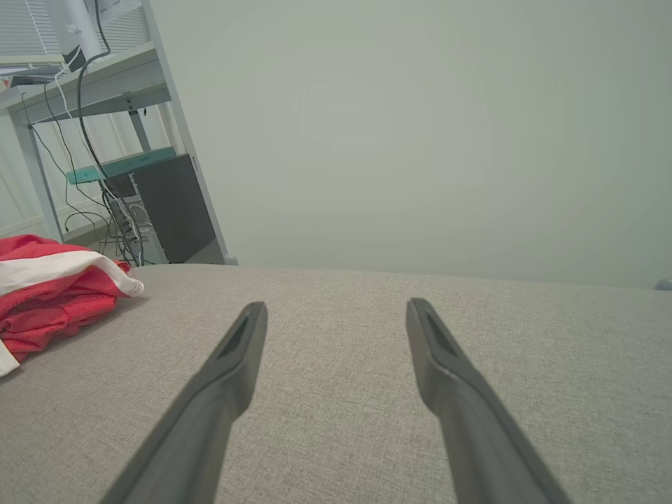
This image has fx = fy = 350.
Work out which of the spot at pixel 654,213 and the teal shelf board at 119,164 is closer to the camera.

The spot at pixel 654,213 is nearer.

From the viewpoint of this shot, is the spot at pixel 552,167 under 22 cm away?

no

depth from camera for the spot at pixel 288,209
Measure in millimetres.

It's 809 mm away.

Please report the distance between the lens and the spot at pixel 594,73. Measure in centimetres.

The camera is 49.3 cm from the spot at pixel 594,73.

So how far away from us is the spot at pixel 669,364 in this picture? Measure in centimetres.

22.5 cm from the camera.

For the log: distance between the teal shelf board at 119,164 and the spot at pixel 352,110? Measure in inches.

Around 44.1 in, point to point.

